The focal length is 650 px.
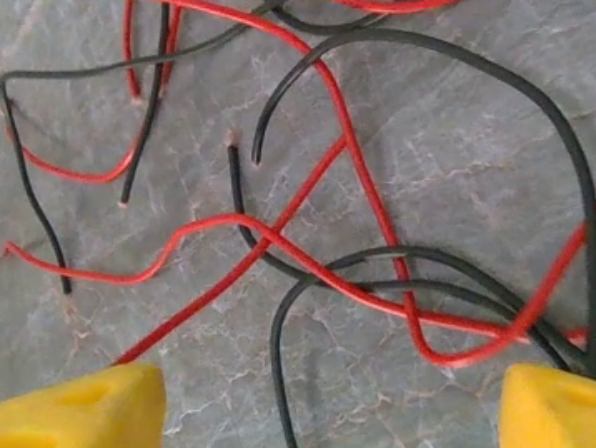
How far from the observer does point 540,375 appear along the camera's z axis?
8.6 centimetres

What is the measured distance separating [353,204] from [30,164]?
0.690 feet

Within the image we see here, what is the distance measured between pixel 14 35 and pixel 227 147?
182mm

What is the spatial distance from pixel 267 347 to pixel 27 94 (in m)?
0.20

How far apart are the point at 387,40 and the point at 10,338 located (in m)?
0.28

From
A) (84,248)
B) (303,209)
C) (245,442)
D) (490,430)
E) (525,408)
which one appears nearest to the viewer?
(525,408)

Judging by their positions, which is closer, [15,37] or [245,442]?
[245,442]

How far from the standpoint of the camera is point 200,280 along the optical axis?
0.26 meters

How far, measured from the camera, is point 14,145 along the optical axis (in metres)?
0.35

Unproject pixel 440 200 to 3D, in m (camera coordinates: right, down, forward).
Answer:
(0.041, -0.007, 0.185)

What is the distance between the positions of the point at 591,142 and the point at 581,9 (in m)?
0.03

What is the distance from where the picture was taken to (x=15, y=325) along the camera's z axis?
36.0 centimetres

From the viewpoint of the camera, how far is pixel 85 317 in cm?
31.3

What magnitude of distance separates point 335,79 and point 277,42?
3.0 centimetres

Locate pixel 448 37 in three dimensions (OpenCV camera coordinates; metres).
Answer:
(0.043, -0.053, 0.178)

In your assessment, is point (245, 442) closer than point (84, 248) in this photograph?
Yes

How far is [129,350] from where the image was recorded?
0.29 metres

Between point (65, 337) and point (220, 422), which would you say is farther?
point (65, 337)

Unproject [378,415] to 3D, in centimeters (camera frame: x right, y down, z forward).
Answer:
(2.5, 5.8, 20.5)

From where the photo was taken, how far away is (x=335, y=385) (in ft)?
0.70

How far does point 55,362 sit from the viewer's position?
13.11 inches

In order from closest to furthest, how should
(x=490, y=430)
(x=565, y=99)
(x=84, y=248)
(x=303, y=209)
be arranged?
(x=565, y=99) → (x=490, y=430) → (x=303, y=209) → (x=84, y=248)

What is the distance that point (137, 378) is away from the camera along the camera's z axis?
87mm
